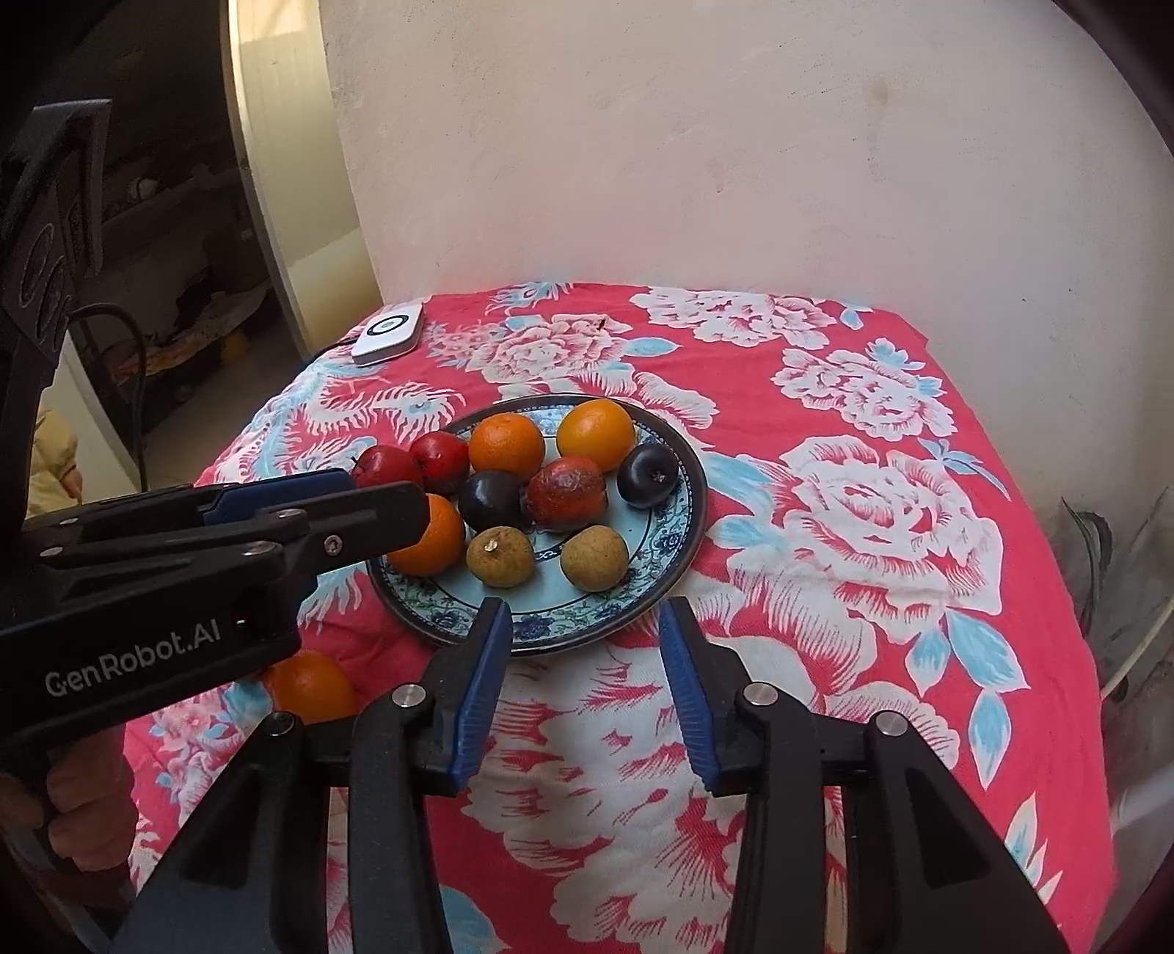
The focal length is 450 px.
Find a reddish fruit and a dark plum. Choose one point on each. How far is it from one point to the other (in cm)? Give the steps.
Reddish fruit: pixel (569, 492), depth ≈ 16.9 cm
Dark plum: pixel (650, 472), depth ≈ 17.9 cm
Gap across the image ≈ 3.3 cm
Depth gap = 17.9 − 16.9 = 1.0 cm
Total distance = √(gap across the image² + depth gap²) = √(3.3² + 1.0²) = 3.4 cm
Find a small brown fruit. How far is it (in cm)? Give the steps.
Pixel: (499, 555)
Edge pixels: (468, 568), (531, 547)
Size in pixels = √((531 − 468)² + (568 − 547)²) = 66 px
True size ≈ 2.4 cm
Depth = focal length × true size ÷ size in pixels = 450 × 2.4 ÷ 66 = 16.4 cm
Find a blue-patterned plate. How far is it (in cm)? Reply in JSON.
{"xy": [556, 617], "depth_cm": 15.6}
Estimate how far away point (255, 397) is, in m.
1.649
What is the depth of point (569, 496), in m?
0.169
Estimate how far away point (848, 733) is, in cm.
6.8
